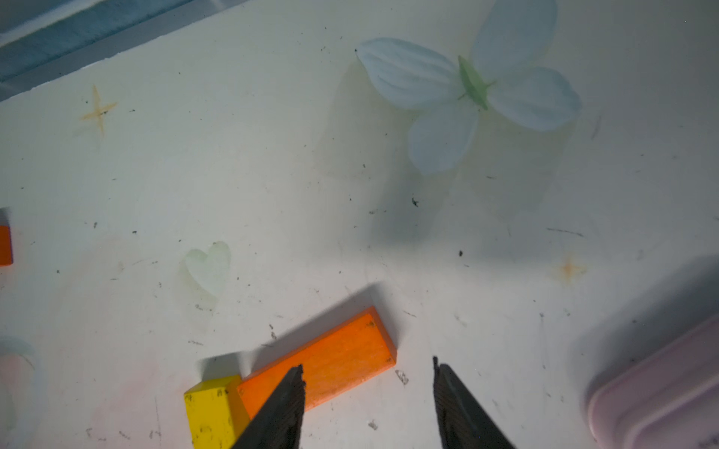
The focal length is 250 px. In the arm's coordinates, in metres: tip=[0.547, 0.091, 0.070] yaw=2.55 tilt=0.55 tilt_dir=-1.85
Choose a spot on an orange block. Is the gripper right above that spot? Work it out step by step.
Orange block: at (353, 351)
Spot straight below the gripper: (376, 340)
Error right in the image ≈ -0.012 m
Error up in the image ≈ -0.006 m
Image right, in the arm's axes = (cos(yaw), sin(yaw)) = (cos(2.55), sin(2.55)) = (-0.830, 0.558)
Image up, in the arm's axes = (-sin(yaw), cos(yaw)) = (-0.558, -0.830)
Move = error right × image right + error up × image up = -0.012 × (-0.830, 0.558) + (-0.006) × (-0.558, -0.830) = (0.013, -0.002) m
Goal = tip + move = (0.547, 0.091) + (0.013, -0.002) = (0.560, 0.089) m
Distance to move = √(0.013² + (-0.002)²) = 0.013 m
Lined up (within 0.02 m)? 0.013 < 0.02, so yes
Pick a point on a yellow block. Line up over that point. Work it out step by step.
Yellow block: at (218, 417)
Spot straight below the gripper: (376, 340)
Error right in the image ≈ -0.092 m
Error up in the image ≈ -0.047 m
Image right, in the arm's axes = (cos(yaw), sin(yaw)) = (cos(2.55), sin(2.55)) = (-0.830, 0.558)
Image up, in the arm's axes = (-sin(yaw), cos(yaw)) = (-0.558, -0.830)
Move = error right × image right + error up × image up = -0.092 × (-0.830, 0.558) + (-0.047) × (-0.558, -0.830) = (0.103, -0.012) m
Goal = tip + move = (0.547, 0.091) + (0.103, -0.012) = (0.650, 0.079) m
Distance to move = √(0.103² + (-0.012)²) = 0.104 m
Lined up before the move (within 0.02 m)? 0.104 ≥ 0.02, so no
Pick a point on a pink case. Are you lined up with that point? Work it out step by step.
Pink case: at (655, 409)
Spot straight below the gripper: (376, 340)
Error right in the image ≈ 0.118 m
Error up in the image ≈ -0.017 m
Image right, in the arm's axes = (cos(yaw), sin(yaw)) = (cos(2.55), sin(2.55)) = (-0.830, 0.558)
Image up, in the arm's axes = (-sin(yaw), cos(yaw)) = (-0.558, -0.830)
Move = error right × image right + error up × image up = 0.118 × (-0.830, 0.558) + (-0.017) × (-0.558, -0.830) = (-0.088, 0.080) m
Goal = tip + move = (0.547, 0.091) + (-0.088, 0.080) = (0.459, 0.171) m
Distance to move = √((-0.088)² + 0.080²) = 0.119 m
Lined up (within 0.02 m)? 0.119 ≥ 0.02, so no
